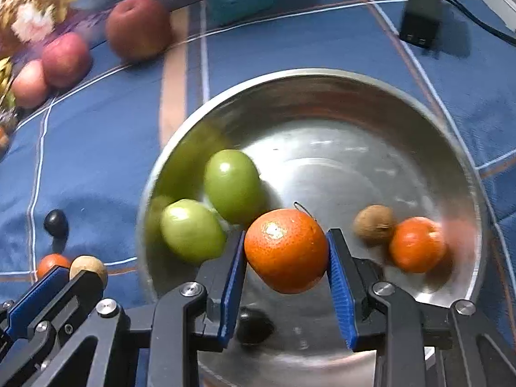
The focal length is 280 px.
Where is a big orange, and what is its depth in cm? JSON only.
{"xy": [286, 249], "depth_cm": 9.6}
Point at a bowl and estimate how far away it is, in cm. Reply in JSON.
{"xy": [375, 88], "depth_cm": 18.7}
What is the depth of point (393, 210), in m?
0.184
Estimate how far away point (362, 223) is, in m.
0.164
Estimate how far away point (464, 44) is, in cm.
23.6
